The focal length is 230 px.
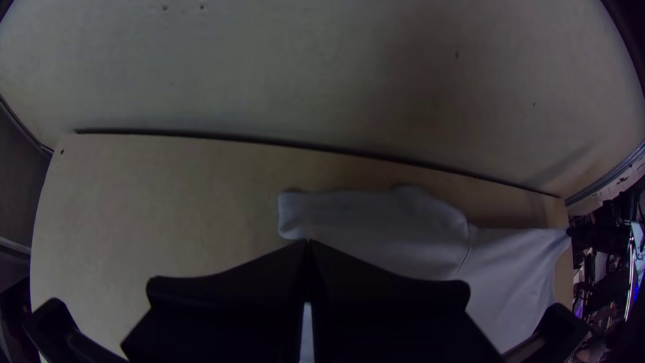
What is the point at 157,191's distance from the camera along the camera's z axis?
0.189 meters

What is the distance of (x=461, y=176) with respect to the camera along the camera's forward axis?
11.37 inches

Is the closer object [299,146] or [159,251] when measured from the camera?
[159,251]

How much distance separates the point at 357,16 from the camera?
0.403 ft

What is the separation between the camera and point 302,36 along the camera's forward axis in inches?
5.54

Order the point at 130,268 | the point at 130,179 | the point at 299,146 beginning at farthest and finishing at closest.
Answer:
the point at 299,146
the point at 130,179
the point at 130,268

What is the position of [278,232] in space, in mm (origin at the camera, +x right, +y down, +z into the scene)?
(-26, 43, 201)

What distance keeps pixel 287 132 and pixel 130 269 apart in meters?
0.211

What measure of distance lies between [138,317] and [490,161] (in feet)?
1.557

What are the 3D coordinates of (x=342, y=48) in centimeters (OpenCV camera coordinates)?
(2.6, -10.0, 14.9)

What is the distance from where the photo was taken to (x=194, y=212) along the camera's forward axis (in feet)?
0.628

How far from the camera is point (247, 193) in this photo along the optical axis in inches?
8.23

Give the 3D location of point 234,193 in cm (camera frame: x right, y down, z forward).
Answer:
(-6.7, 0.9, 20.6)

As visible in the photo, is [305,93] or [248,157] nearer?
[305,93]

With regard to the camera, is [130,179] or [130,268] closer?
[130,268]

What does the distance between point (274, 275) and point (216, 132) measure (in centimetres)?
21.9

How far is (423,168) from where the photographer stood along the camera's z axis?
27.0 cm

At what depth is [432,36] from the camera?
0.128 meters

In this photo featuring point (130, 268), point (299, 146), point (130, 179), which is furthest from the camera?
point (299, 146)

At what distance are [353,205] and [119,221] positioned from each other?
230 millimetres

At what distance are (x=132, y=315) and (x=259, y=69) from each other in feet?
0.801

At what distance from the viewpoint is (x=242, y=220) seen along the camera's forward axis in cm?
19.9

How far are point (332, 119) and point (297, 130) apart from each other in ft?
0.128
